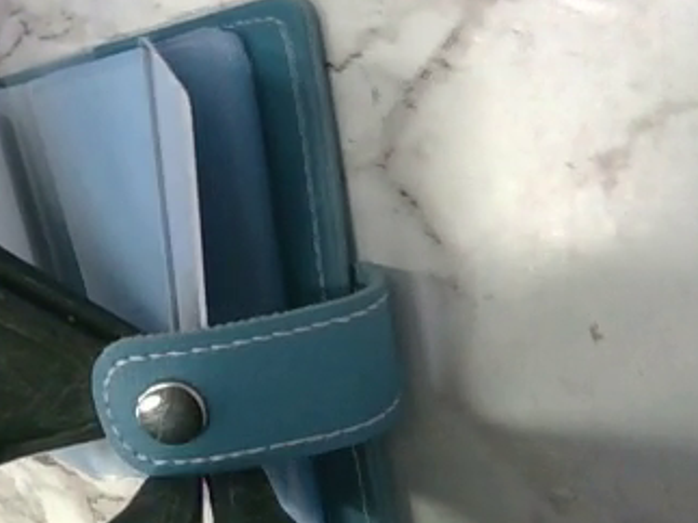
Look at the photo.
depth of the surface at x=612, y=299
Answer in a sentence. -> Seen from the camera, the surface at x=612, y=299 lies at a depth of 10.8cm.
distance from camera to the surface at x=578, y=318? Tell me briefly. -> The camera is separated from the surface at x=578, y=318 by 11.2cm.
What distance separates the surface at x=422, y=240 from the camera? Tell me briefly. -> The camera depth at the surface at x=422, y=240 is 12.6cm.
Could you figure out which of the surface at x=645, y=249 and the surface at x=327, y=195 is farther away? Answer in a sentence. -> Comparing how far the surface at x=645, y=249 and the surface at x=327, y=195 are from the camera, the farther is the surface at x=327, y=195.
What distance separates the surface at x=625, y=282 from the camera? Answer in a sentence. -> The camera sees the surface at x=625, y=282 at a depth of 10.6cm.
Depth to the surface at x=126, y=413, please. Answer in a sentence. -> Looking through the camera, the surface at x=126, y=413 is about 11.7cm away.
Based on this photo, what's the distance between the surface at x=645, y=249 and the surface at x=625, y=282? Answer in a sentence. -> Measured in 3D, the distance from the surface at x=645, y=249 to the surface at x=625, y=282 is 0.5cm.
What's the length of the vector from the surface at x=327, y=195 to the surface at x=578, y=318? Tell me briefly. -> Straight-line distance, the surface at x=327, y=195 to the surface at x=578, y=318: 4.2cm.
